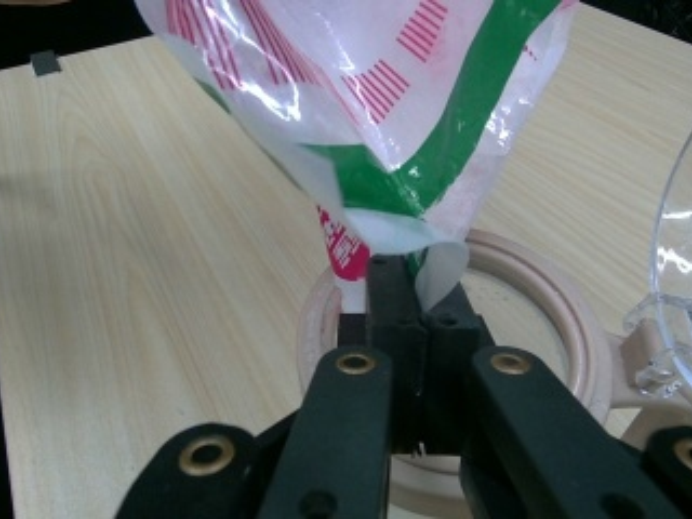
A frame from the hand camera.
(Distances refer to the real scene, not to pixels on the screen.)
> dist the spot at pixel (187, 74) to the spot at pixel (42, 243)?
20.9 centimetres
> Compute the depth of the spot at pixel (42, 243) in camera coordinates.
27.9 centimetres
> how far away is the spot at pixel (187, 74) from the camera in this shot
41.6 centimetres
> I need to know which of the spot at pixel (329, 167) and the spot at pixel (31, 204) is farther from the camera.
the spot at pixel (31, 204)
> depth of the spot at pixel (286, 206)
29.4 centimetres
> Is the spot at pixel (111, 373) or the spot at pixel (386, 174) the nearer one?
the spot at pixel (386, 174)
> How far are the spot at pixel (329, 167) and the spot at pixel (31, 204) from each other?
29.1 centimetres
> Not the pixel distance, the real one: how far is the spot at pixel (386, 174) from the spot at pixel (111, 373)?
18.7 centimetres
